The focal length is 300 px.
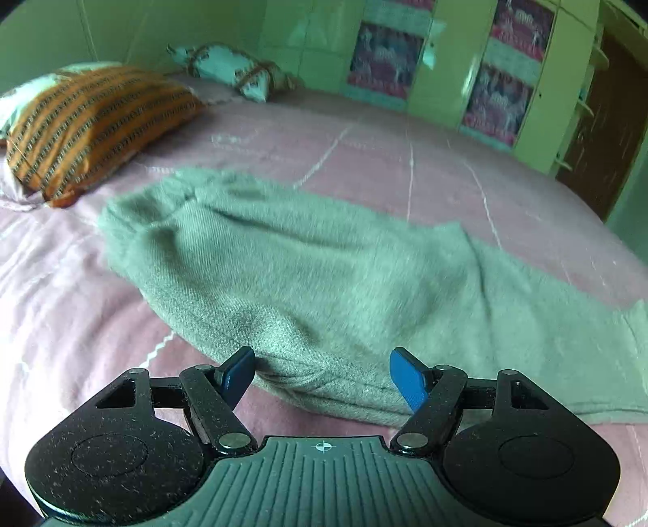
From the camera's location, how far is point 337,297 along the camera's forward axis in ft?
0.71

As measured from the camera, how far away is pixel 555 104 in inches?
49.21

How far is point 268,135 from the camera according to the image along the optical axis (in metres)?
0.50

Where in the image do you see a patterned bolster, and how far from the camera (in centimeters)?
[235, 75], 69.1 centimeters

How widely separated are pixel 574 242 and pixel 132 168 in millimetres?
842

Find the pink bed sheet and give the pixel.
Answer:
(61, 303)

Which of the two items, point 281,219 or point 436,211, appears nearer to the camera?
point 281,219

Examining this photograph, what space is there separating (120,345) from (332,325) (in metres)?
0.14

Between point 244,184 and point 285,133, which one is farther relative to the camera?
point 285,133

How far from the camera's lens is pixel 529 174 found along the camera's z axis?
0.92 metres

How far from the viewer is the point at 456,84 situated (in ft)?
4.59

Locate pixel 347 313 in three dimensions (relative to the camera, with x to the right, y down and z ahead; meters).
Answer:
(0.016, 0.022, 0.209)

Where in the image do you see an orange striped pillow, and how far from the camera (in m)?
[93,121], 0.270 m

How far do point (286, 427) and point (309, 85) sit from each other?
6.411 feet

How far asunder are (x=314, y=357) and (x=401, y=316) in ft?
0.30

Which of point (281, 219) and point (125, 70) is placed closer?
point (281, 219)

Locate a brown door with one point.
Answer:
(607,121)

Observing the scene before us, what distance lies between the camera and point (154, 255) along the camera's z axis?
171mm

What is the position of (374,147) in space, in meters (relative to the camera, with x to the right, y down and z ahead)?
(0.099, -0.267, 0.554)

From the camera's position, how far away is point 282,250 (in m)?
0.23

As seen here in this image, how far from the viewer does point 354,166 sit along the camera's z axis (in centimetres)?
46.0
